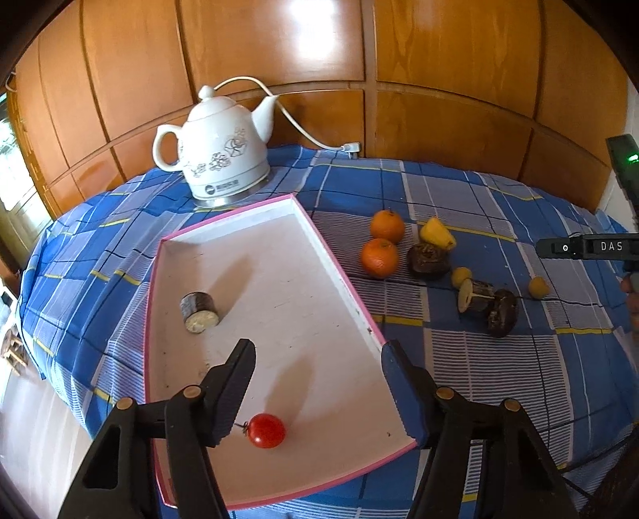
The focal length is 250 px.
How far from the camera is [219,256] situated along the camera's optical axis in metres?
0.27

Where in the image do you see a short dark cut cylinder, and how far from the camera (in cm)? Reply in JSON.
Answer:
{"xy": [200, 311], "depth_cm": 18.8}

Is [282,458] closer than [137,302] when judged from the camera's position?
Yes

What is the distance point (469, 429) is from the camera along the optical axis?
5.2 centimetres

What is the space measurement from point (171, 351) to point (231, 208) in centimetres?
22.9

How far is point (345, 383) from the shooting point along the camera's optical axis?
168mm

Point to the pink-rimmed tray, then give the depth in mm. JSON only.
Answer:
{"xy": [340, 276], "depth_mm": 211}

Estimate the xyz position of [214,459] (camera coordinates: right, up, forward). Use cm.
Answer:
(-7.4, -13.1, 13.0)

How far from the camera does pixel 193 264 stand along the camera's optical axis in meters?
0.27

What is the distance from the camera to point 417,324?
20.1 centimetres

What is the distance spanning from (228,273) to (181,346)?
0.305ft

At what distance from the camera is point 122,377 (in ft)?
0.53

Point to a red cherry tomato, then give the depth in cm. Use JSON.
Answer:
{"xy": [266, 430], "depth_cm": 13.0}

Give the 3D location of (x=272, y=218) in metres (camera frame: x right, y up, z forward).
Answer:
(-0.057, 0.076, 0.304)

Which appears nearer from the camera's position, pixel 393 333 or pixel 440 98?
pixel 393 333

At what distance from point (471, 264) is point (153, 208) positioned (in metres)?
0.51

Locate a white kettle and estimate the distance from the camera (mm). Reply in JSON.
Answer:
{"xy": [216, 154], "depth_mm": 298}

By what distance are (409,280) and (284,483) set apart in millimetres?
212

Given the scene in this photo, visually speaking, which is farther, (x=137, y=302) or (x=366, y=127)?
(x=366, y=127)

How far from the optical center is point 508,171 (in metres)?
0.39

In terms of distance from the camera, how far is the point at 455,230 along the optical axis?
0.28 metres
